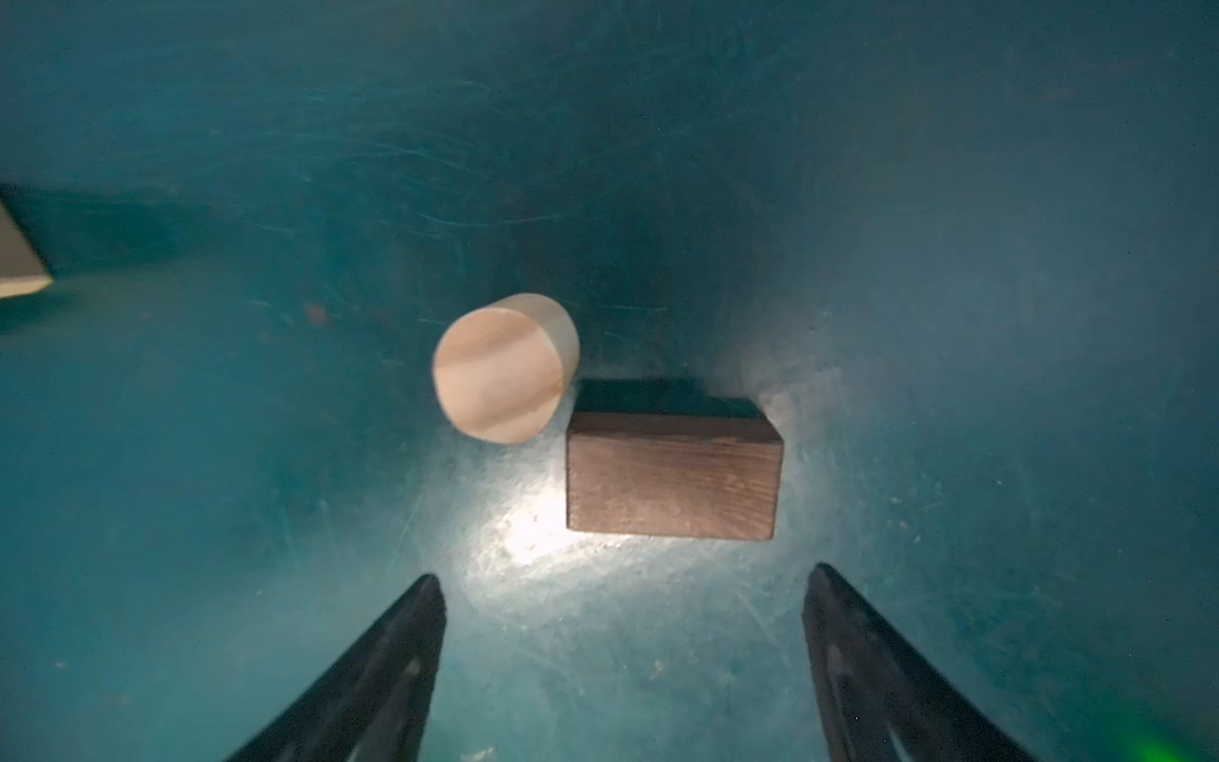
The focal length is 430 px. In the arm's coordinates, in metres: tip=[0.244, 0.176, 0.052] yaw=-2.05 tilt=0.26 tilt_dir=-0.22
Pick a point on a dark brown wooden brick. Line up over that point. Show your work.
Dark brown wooden brick: pixel (662, 474)
Spot straight below the gripper: (615, 515)
Error right in the image ≈ 0.013 m
Error up in the image ≈ 0.012 m
Image right, in the arm's axes = (cos(yaw), sin(yaw)) = (cos(-2.05), sin(-2.05)) = (-0.461, -0.887)
Image up, in the arm's axes = (-sin(yaw), cos(yaw)) = (0.887, -0.461)
Move = error right * image right + error up * image up = 0.013 * (-0.461, -0.887) + 0.012 * (0.887, -0.461) = (0.005, -0.017) m
Target = tip + move = (0.244, 0.176) + (0.005, -0.017) = (0.249, 0.159) m
Length of the move = sqrt(0.005^2 + (-0.017)^2) = 0.018 m
Lined up before the move (within 0.02 m)? 0.018 < 0.02, so yes
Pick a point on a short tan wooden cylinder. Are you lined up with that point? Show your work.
Short tan wooden cylinder: pixel (505, 360)
Spot straight below the gripper: (615, 515)
Error right in the image ≈ -0.024 m
Error up in the image ≈ 0.047 m
Image right, in the arm's axes = (cos(yaw), sin(yaw)) = (cos(-2.05), sin(-2.05)) = (-0.461, -0.887)
Image up, in the arm's axes = (-sin(yaw), cos(yaw)) = (0.887, -0.461)
Move = error right * image right + error up * image up = -0.024 * (-0.461, -0.887) + 0.047 * (0.887, -0.461) = (0.053, 0.000) m
Target = tip + move = (0.244, 0.176) + (0.053, 0.000) = (0.297, 0.176) m
Length of the move = sqrt(0.053^2 + 0.000^2) = 0.053 m
Lined up (within 0.02 m)? 0.053 >= 0.02, so no
